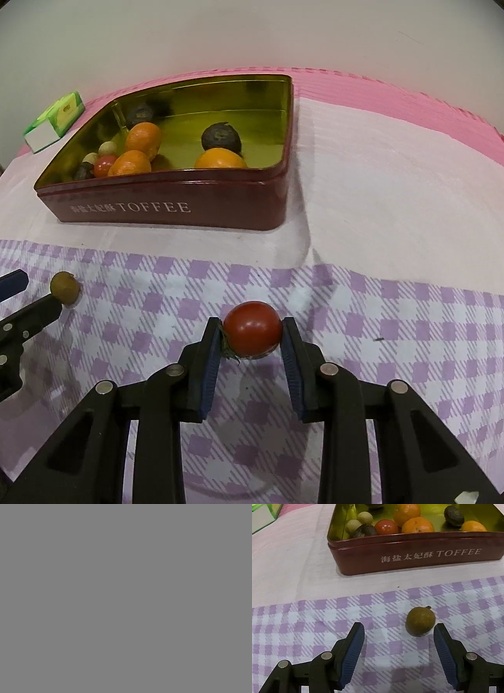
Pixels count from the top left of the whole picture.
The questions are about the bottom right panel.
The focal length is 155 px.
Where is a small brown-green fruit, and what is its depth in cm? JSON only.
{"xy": [420, 621], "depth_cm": 12.6}
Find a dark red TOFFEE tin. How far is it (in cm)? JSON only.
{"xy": [422, 558], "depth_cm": 16.9}
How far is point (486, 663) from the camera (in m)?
0.065
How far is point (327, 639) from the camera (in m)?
0.135
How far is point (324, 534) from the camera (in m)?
0.217
